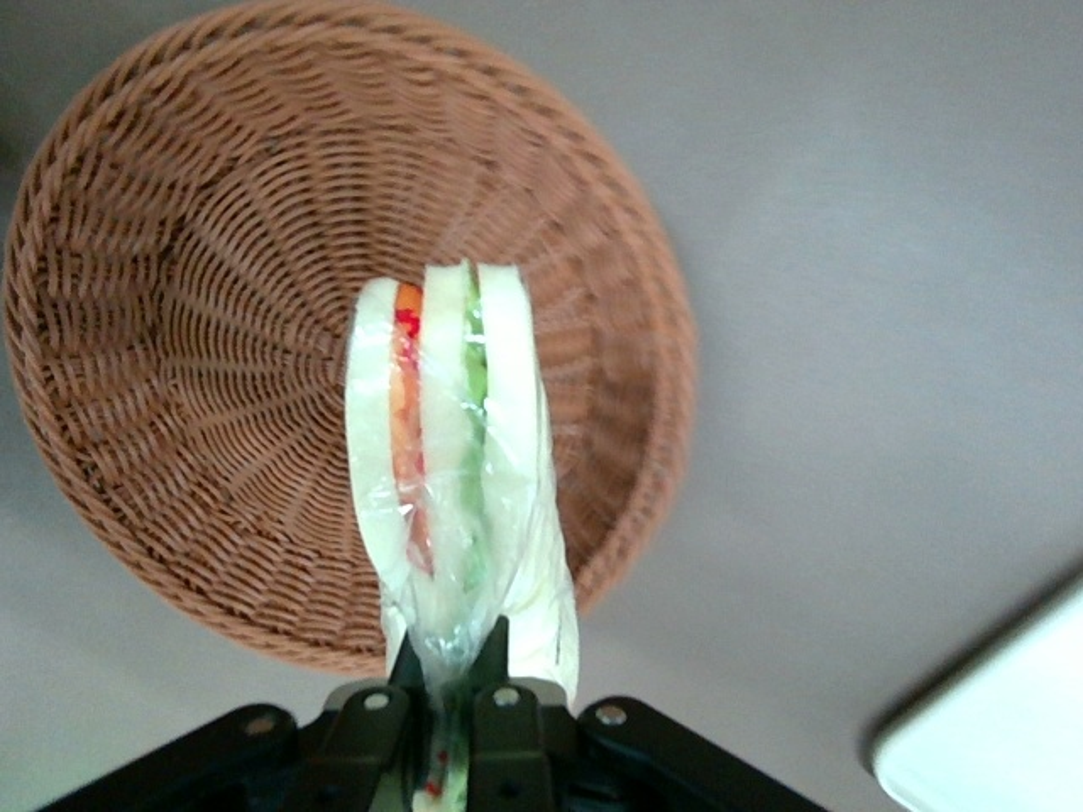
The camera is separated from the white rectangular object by 37 cm.
